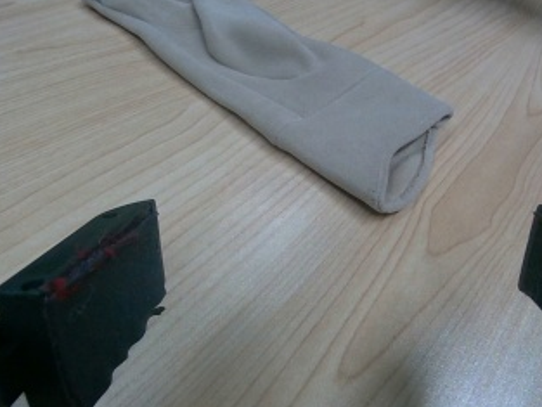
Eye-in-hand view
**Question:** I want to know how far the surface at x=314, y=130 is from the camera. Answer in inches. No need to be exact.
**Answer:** Depth: 7in.

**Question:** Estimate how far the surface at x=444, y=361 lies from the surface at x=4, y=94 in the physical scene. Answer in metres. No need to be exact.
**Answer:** Around 0.22m.

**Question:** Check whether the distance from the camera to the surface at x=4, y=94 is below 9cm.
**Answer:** no

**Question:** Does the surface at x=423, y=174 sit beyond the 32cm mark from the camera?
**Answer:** no

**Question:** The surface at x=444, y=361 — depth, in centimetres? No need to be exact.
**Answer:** That's 11cm.

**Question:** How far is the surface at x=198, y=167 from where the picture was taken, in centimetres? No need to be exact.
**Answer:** It's about 16cm away.

